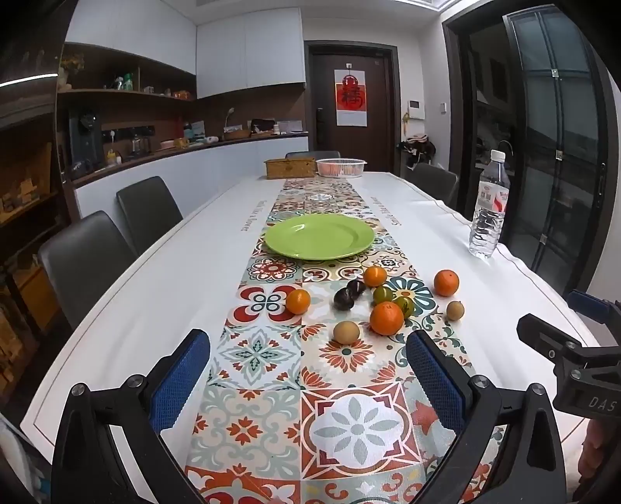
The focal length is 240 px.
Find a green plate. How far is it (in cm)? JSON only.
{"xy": [313, 237], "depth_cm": 49.3}
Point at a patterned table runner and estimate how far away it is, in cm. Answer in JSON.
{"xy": [302, 417], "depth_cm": 17.9}
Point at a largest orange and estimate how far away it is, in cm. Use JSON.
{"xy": [387, 315], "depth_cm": 24.8}
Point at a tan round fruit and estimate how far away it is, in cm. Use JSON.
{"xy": [346, 331], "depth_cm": 24.5}
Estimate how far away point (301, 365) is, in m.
0.232
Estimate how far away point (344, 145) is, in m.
2.333
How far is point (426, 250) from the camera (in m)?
0.438
